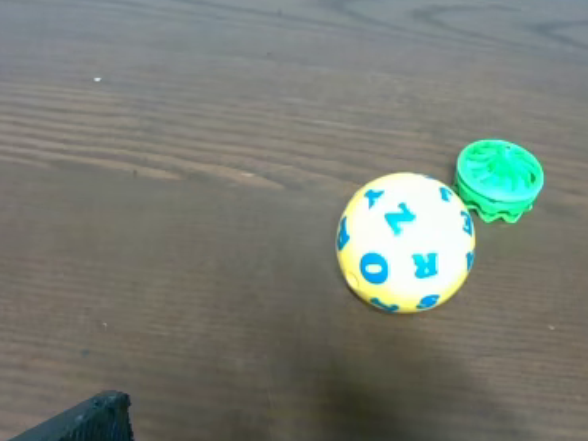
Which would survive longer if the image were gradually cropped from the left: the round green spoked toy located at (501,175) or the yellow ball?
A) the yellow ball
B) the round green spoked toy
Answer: B)
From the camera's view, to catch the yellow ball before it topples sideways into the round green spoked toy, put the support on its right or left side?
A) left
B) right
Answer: B)
